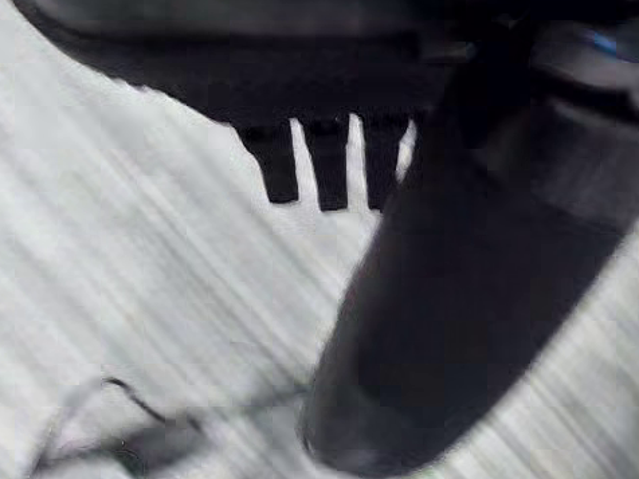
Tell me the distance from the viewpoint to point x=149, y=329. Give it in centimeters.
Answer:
about 68.4 cm
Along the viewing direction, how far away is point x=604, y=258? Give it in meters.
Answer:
about 0.056 m
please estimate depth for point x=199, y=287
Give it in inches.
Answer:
about 27.2 in
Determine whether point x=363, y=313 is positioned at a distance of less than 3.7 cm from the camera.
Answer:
no
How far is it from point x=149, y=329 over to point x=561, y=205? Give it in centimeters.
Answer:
about 71.3 cm
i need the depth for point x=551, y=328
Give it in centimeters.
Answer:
about 6.4 cm
